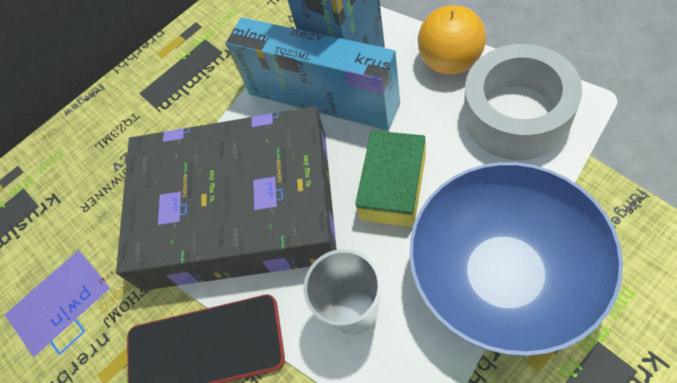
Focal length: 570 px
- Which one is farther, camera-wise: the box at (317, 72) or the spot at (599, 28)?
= spot at (599, 28)
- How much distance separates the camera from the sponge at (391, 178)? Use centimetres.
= 55.5
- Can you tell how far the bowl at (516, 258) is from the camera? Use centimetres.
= 53.3
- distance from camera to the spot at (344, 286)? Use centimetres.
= 53.6
